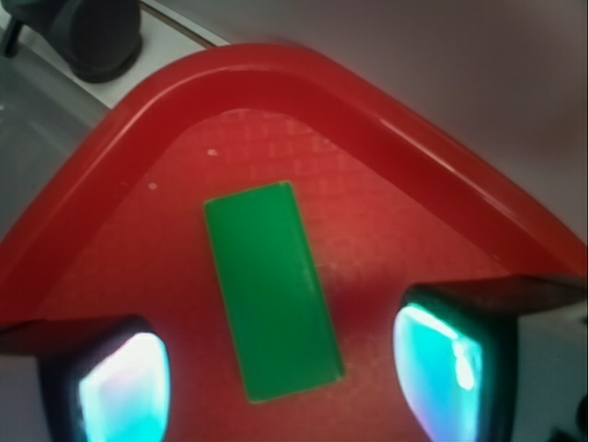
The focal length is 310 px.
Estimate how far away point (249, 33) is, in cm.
12.4
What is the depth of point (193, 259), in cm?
10.3
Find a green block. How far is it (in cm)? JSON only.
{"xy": [269, 288], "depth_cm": 8.8}
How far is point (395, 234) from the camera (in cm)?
10.6
